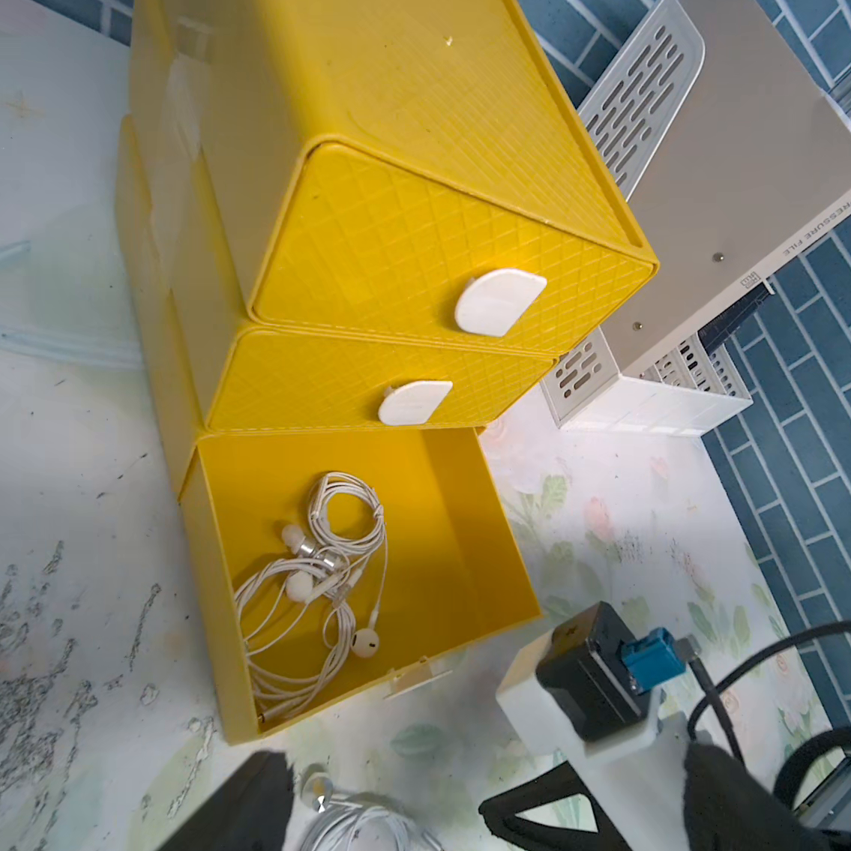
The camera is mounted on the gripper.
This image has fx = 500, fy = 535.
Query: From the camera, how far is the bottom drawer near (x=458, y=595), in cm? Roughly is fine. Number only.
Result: 37
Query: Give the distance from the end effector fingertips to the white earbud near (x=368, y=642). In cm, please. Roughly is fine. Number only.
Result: 23
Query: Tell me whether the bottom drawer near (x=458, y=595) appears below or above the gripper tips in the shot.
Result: above
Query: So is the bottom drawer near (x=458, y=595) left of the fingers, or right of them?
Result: left
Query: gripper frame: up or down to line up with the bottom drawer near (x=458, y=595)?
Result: down
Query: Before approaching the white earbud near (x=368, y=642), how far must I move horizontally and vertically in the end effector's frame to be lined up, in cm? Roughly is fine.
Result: 7 to the left / 14 down
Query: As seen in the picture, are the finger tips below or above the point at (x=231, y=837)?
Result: above
